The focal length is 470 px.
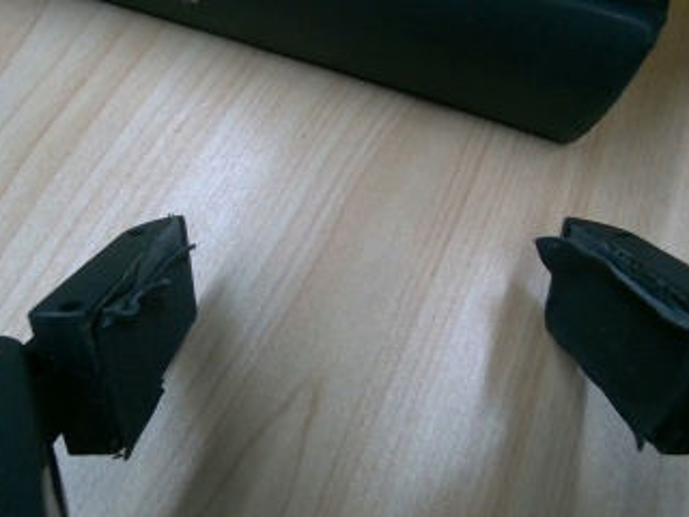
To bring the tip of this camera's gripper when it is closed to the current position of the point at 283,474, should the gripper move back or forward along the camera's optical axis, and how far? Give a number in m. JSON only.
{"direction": "back", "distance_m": 0.019}

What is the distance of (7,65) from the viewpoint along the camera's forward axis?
13.0 cm

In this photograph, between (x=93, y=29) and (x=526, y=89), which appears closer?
(x=526, y=89)

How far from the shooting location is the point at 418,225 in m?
0.112

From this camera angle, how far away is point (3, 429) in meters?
0.049

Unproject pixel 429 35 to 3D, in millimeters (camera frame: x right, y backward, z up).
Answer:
(19, -105, 50)

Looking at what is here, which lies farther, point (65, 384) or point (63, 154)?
point (63, 154)

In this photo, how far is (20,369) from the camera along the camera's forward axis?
2.26 inches

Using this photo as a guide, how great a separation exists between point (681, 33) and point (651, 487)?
130mm

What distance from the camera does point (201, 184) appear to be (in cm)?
11.5

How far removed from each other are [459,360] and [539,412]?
18mm

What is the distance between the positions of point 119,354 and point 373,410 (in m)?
0.050

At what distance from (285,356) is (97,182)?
0.065 metres

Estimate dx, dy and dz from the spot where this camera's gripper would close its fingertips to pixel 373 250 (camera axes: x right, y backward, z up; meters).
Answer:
(0.004, -0.001, -0.003)

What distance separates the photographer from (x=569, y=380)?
9.7cm

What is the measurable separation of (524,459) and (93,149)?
0.123 metres

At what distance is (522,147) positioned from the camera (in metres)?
0.122

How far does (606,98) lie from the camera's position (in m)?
0.101

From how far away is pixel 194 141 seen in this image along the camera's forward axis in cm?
12.0

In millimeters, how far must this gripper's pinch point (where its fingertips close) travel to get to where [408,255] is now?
12

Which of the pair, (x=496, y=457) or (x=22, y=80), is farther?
(x=22, y=80)

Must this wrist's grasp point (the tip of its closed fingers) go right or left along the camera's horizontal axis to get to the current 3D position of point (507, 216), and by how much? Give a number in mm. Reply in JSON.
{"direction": "right", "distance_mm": 36}

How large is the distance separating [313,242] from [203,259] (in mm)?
25

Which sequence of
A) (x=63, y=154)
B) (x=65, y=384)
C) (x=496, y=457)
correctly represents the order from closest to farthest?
(x=65, y=384)
(x=496, y=457)
(x=63, y=154)

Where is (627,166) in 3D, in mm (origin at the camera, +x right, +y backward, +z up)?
(73, -120, 24)

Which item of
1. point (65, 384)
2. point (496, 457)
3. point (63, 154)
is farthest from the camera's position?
point (63, 154)

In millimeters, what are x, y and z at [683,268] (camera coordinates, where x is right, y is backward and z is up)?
(49, -68, -1)
